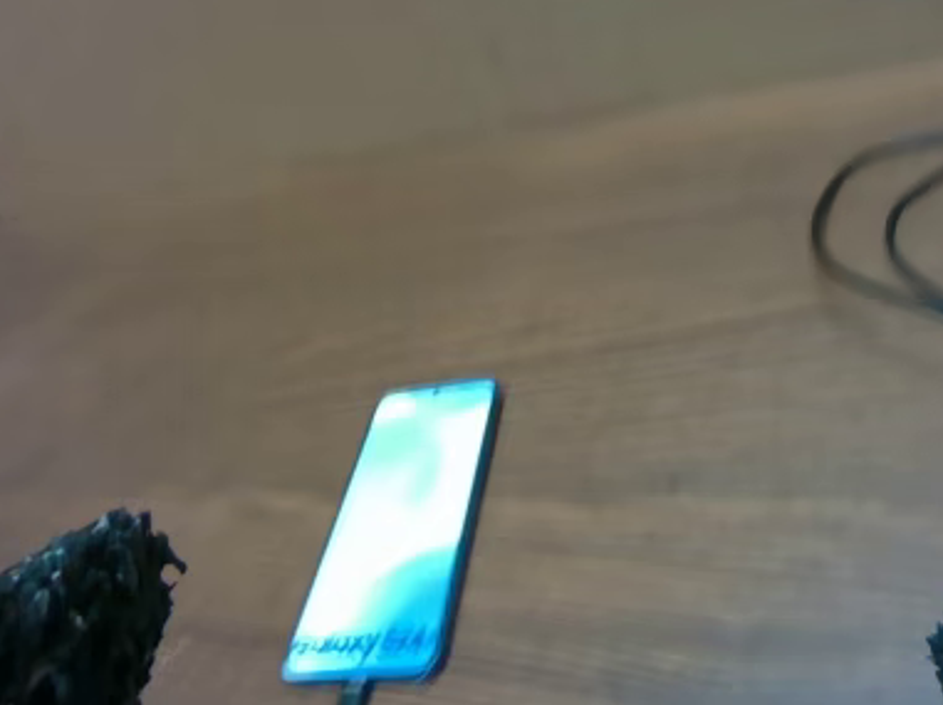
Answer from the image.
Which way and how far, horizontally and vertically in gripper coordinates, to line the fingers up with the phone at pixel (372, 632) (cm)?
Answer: Left 8.4 cm and down 21.2 cm.
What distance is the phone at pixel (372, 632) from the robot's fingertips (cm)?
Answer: 28.6 cm.
